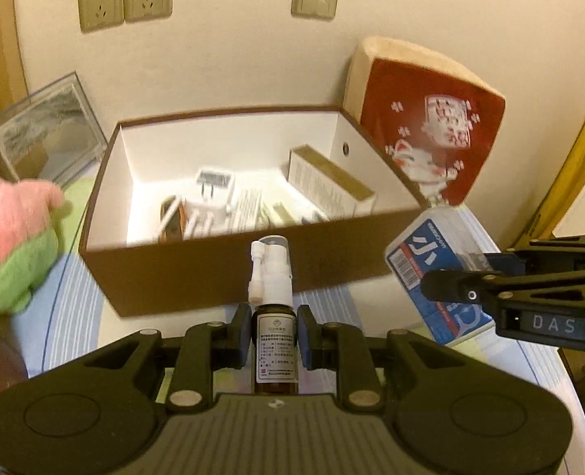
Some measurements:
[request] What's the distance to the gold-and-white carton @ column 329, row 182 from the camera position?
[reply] It's 405 millimetres away.
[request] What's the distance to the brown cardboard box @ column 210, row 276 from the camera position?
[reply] It's 271 millimetres away.
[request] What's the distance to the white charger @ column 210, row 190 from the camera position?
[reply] It's 394 millimetres away.
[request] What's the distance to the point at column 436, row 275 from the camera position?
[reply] It's 166 millimetres away.
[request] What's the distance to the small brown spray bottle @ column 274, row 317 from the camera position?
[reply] It's 138 millimetres away.
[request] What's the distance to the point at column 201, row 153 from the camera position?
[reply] It's 438 millimetres away.
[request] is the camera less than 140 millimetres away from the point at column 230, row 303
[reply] No
